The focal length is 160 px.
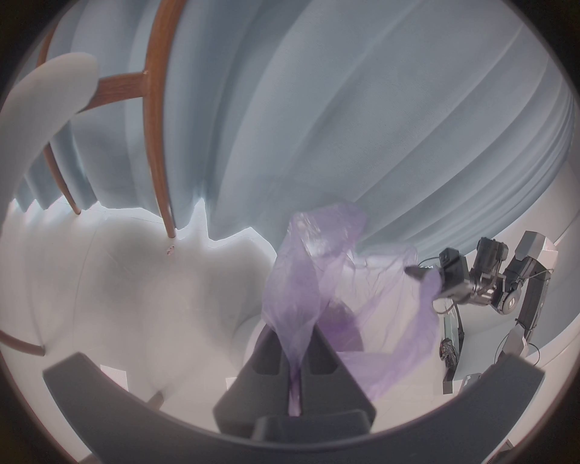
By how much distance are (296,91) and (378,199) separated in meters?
0.313

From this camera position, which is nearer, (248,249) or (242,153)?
(242,153)

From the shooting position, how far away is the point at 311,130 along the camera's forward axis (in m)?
0.262

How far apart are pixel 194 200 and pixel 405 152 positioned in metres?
0.523

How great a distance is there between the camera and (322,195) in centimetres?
31.7

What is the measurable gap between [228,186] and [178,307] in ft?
1.050

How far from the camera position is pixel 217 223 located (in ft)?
1.186

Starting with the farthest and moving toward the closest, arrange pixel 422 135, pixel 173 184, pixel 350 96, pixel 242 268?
pixel 242 268, pixel 173 184, pixel 350 96, pixel 422 135

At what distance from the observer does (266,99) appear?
0.153 m

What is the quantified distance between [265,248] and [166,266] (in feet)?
1.000

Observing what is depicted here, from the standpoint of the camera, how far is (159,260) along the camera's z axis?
338 mm

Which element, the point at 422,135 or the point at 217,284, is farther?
the point at 217,284

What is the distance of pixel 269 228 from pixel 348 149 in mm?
309

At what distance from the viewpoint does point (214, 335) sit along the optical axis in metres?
0.322

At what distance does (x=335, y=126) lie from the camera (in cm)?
23.6

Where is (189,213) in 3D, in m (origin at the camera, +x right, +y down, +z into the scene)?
(-0.278, -0.053, 0.381)

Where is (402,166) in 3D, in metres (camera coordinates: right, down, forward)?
(0.255, -0.150, 0.291)

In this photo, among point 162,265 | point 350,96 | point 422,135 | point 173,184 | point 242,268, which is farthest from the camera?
point 242,268

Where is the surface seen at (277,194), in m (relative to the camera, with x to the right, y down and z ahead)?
(-0.034, -0.096, 0.387)

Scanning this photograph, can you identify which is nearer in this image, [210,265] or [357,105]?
[357,105]

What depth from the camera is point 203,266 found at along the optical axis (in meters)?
0.396

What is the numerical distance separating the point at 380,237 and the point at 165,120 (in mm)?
671

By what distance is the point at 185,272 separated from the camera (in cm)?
36.2
